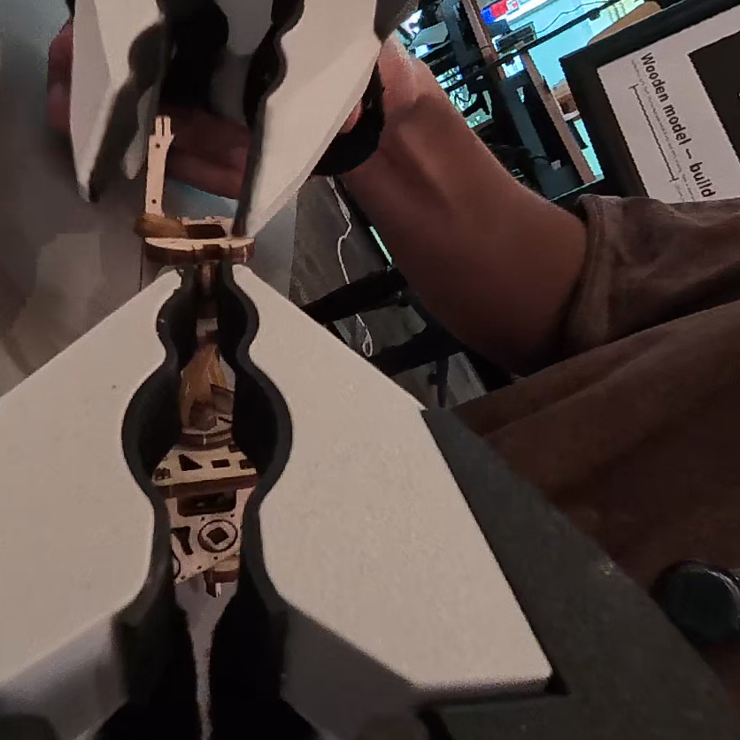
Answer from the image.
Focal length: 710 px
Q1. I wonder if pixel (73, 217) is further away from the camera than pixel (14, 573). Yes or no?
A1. yes

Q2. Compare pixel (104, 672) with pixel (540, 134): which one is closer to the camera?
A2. pixel (104, 672)

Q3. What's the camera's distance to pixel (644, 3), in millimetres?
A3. 2407

